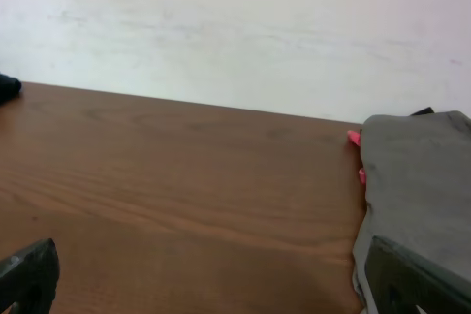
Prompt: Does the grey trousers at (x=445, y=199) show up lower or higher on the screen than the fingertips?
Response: In the picture, the grey trousers at (x=445, y=199) appears higher than the fingertips.

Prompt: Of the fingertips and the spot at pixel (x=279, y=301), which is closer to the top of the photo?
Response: The fingertips are nearer the top of the photo than the spot at pixel (x=279, y=301).

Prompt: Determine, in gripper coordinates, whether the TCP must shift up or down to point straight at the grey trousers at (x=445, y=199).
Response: For pointing at the grey trousers at (x=445, y=199), the required vertical shift in the end effector's frame is down.

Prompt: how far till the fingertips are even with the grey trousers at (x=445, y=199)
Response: The grey trousers at (x=445, y=199) lies ahead of the gripper tips, along the gripper axis, by 0.229 m.

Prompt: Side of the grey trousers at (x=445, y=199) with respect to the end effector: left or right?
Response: Horizontally, the grey trousers at (x=445, y=199) is offset from the gripper to the right.

